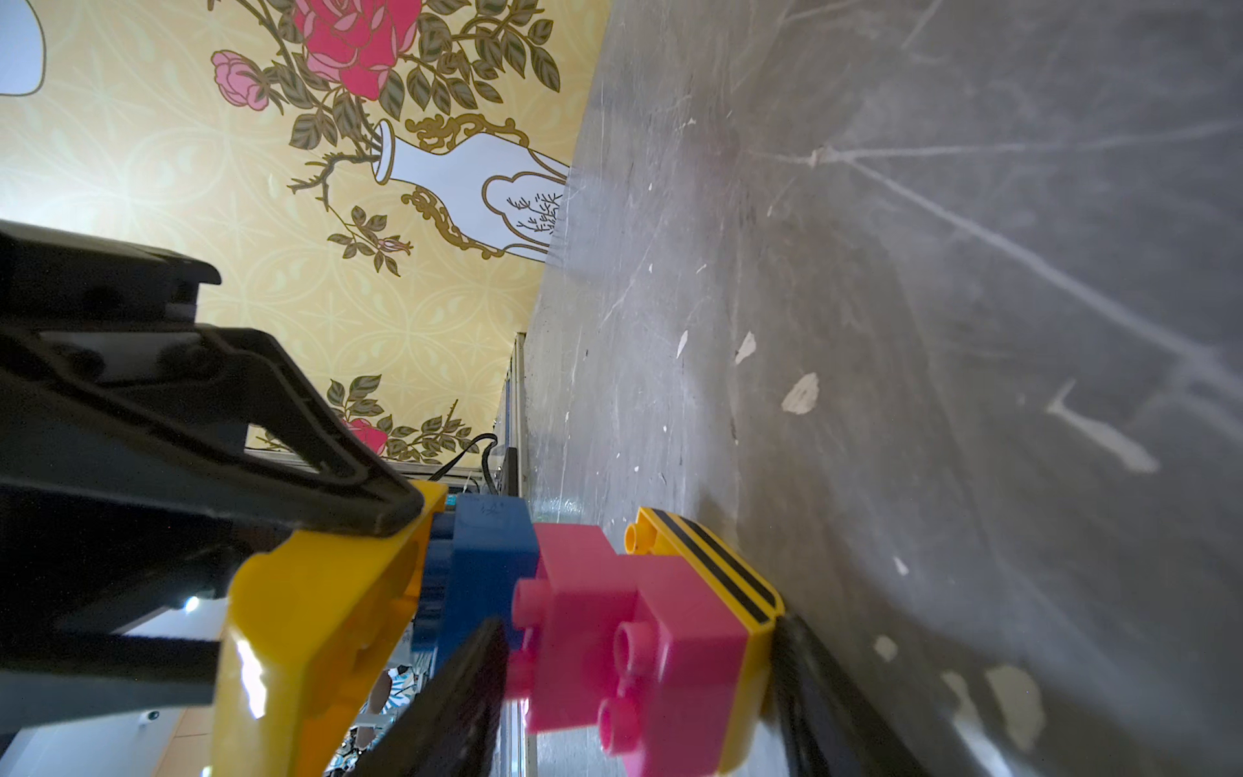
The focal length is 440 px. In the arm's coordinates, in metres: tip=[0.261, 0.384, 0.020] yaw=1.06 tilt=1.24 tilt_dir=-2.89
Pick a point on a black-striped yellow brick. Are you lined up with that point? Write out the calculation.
Black-striped yellow brick: at (713, 566)
Spot straight below the gripper: (638, 640)
Error right in the picture ≈ -0.006 m, ignoring height (the point only appears right of the landing spot because of the viewpoint)
Error up in the picture ≈ 0.014 m
Picture right, in the arm's axes = (cos(yaw), sin(yaw)) = (cos(1.06), sin(1.06)) = (0.489, 0.872)
Picture up, in the arm's axes = (-sin(yaw), cos(yaw)) = (-0.872, 0.489)
Move = error right × picture right + error up × picture up = -0.006 × (0.489, 0.872) + 0.014 × (-0.872, 0.489) = (-0.015, 0.002) m
Goal = tip + move = (0.261, 0.384) + (-0.015, 0.002) = (0.246, 0.386) m
Distance to move = √((-0.015)² + 0.002²) = 0.015 m
Lined up (within 0.02 m)? 0.015 < 0.02, so yes
